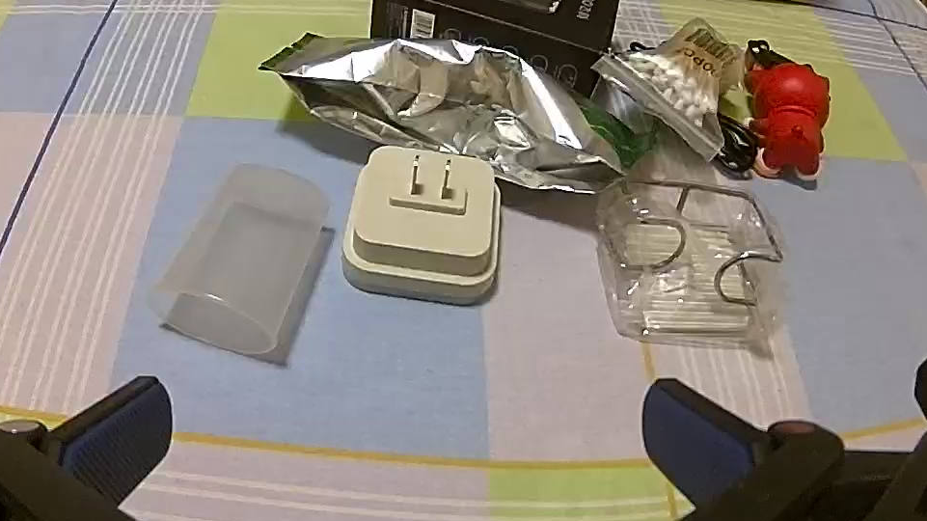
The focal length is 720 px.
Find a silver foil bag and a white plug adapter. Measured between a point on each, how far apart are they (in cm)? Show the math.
Silver foil bag: pixel (438, 101), depth: about 33.6 cm
White plug adapter: pixel (422, 227), depth: about 28.9 cm
Difference in the image plane: about 5.8 cm
Depth difference = 33.6 - 28.9 = 4.7 cm
Total distance = sqrt(difference in the image plane^2 + depth difference^2) = sqrt(5.8^2 + 4.7^2) = 7.5 cm
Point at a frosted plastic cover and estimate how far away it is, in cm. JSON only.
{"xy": [244, 260], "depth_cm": 27.7}
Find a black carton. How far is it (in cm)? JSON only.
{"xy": [491, 0], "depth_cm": 37.1}
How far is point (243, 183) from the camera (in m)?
0.31
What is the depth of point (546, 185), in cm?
31.8
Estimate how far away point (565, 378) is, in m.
0.28
